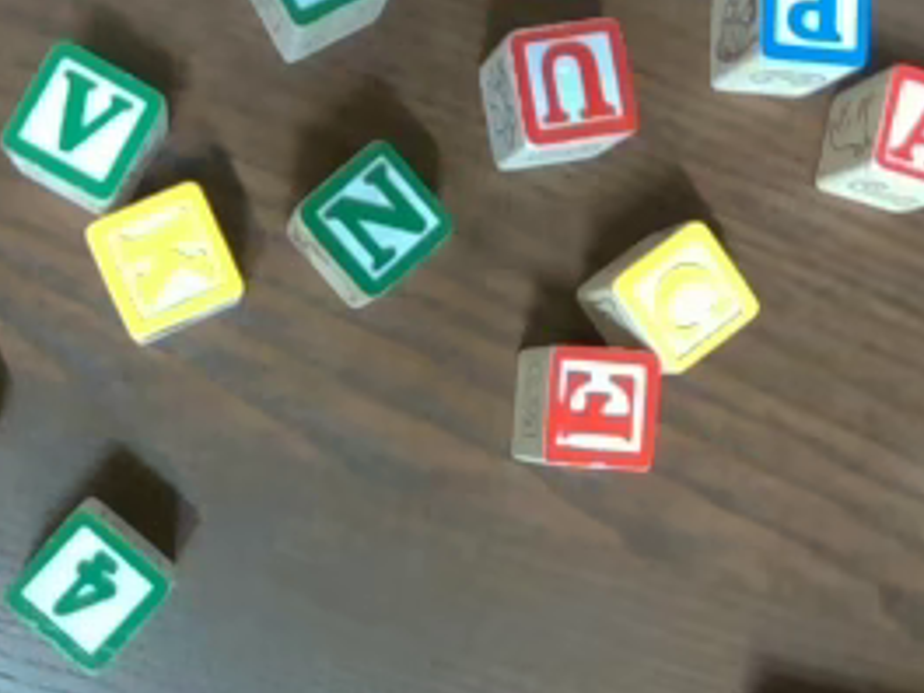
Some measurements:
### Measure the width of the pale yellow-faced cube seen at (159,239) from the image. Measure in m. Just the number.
0.029

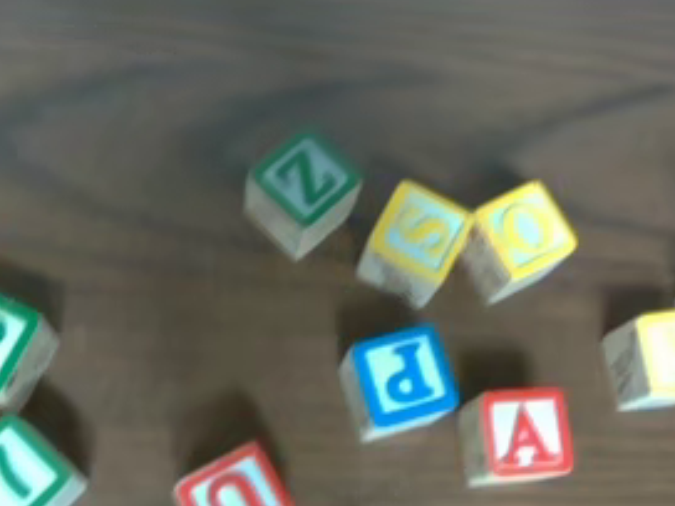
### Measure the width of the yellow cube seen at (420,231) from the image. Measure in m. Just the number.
0.031

